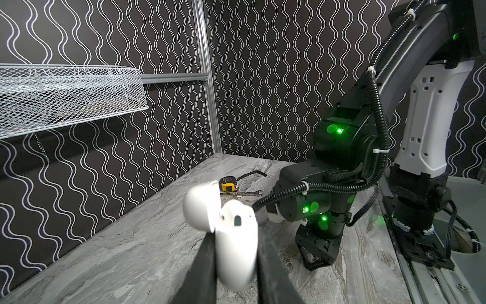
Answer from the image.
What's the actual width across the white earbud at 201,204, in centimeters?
Roughly 1.9 cm.
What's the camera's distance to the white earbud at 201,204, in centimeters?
Roughly 7.9 cm.
